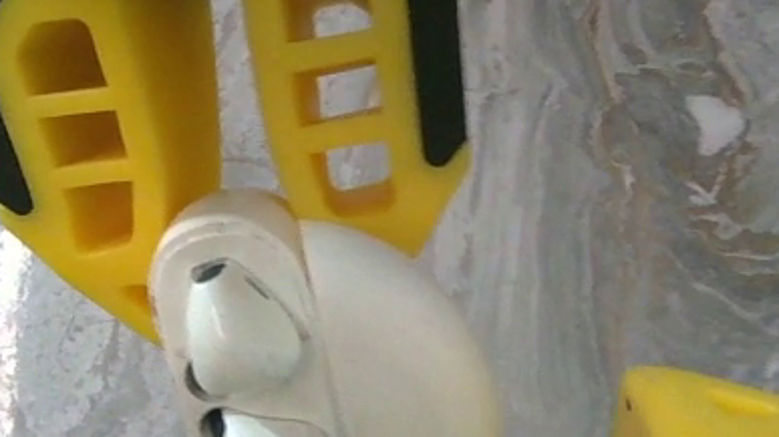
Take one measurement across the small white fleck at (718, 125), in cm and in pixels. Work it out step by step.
Real span ≈ 1.8 cm
Edges: (710, 94), (725, 147)
Apparent span = √((725 − 710)² + (147 − 94)²) = 55 px
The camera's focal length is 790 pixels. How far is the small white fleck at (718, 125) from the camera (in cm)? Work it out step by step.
Depth = focal length × real span / apparent span = 790 × 1.8 / 55 = 25.9 cm
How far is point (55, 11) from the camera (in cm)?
9.0
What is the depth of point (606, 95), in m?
0.264
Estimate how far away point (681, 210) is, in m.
0.246
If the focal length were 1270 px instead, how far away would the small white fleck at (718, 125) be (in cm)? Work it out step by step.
Depth = focal length × real span / apparent span = 1270 × 1.8 / 55 = 41.6 cm
